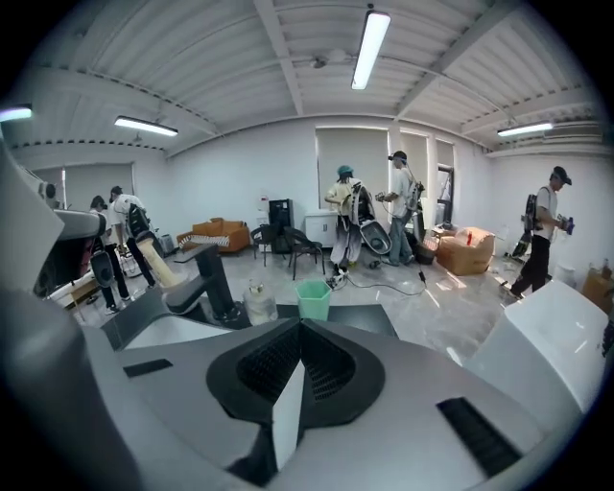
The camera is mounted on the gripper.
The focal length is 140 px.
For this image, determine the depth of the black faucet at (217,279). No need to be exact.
1 ft

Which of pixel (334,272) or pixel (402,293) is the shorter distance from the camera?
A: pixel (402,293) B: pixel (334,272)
A

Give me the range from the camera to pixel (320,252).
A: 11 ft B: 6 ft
B

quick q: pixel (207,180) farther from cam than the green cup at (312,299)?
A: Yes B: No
A

